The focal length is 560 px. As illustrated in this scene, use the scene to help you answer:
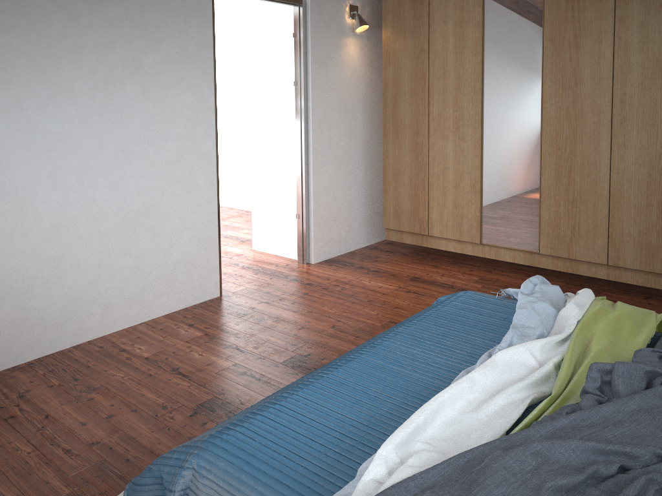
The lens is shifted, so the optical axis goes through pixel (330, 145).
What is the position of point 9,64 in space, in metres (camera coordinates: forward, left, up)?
(2.73, 1.56, 0.40)

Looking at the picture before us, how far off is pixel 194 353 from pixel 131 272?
666 millimetres

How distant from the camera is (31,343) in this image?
287 centimetres

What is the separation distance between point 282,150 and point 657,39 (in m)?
2.77

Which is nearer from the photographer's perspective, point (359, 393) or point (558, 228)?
point (359, 393)

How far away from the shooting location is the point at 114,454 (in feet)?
6.87

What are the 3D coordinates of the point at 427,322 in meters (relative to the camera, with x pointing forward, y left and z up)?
(2.54, -0.43, -0.80)

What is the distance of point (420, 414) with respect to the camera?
1.60m

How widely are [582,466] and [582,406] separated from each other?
0.26 meters

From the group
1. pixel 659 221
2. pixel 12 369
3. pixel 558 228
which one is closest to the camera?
pixel 12 369

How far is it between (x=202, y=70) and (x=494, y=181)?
7.25 ft

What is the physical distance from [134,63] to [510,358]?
97.6 inches

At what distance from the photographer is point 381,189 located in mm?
5201

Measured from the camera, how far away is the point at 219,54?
691 cm

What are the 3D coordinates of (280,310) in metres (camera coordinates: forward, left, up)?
(3.52, 0.32, -1.03)

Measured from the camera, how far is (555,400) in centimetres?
176

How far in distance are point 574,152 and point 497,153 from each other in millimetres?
538

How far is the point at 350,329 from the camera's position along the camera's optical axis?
321 cm

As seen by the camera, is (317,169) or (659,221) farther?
(317,169)

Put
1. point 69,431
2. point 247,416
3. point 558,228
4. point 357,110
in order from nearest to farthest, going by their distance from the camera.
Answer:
point 247,416, point 69,431, point 558,228, point 357,110

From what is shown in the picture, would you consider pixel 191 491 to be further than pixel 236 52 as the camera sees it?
No

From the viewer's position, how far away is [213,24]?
3704 millimetres

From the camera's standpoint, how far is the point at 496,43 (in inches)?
159
